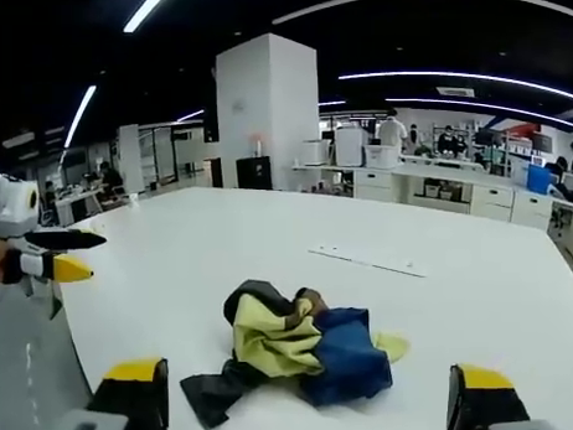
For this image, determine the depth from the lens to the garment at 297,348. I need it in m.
0.27 metres
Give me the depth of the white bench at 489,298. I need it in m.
0.37 metres
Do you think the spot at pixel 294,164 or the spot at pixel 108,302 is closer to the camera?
The spot at pixel 108,302
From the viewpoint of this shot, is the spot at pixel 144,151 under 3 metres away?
Nope
